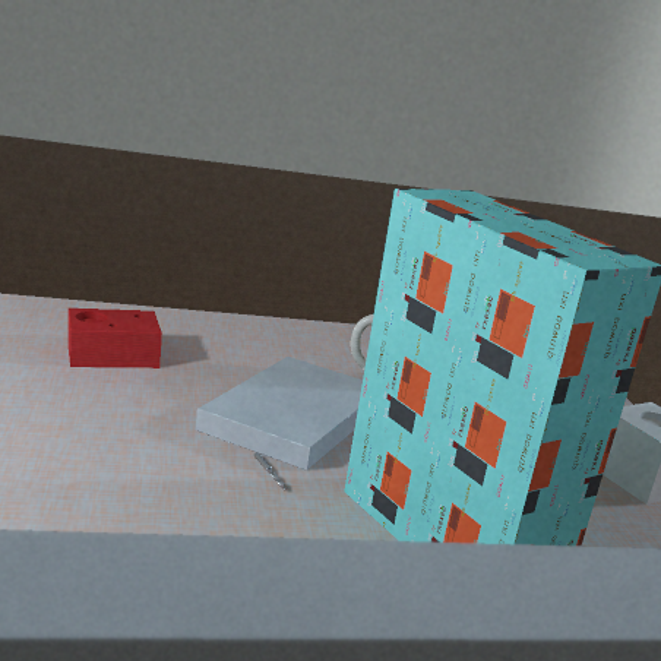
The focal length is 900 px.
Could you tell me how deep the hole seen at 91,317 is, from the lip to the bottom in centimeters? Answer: 0.7 cm
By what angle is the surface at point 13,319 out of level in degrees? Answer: 0°
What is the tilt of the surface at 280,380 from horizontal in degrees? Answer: 0°
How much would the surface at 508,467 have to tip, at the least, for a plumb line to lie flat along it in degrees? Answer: 0°
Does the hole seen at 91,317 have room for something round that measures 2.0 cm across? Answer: yes
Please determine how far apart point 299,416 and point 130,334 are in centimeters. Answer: 20.3 cm
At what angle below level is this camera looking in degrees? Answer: 20°
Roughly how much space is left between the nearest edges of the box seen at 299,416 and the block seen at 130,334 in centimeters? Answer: 10.3 cm
